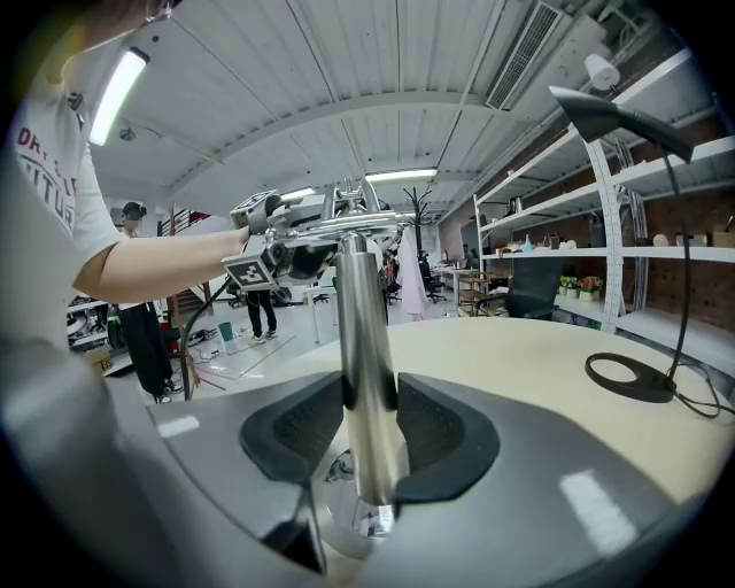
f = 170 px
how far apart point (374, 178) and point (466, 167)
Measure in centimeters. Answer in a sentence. The distance of point (374, 178) from point (466, 167) is about 192.3 centimeters.
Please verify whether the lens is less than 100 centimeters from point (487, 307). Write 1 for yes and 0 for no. 0
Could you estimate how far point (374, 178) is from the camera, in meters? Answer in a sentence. From the viewpoint of this photo, point (374, 178) is 2.578 meters away.
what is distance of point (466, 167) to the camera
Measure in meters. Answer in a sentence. From the lens, point (466, 167) is about 2.733 meters away.
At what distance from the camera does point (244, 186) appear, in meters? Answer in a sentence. Point (244, 186) appears at a camera distance of 2.645 meters.
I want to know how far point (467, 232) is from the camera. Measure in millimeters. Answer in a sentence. The camera sees point (467, 232) at a depth of 3101 millimeters.
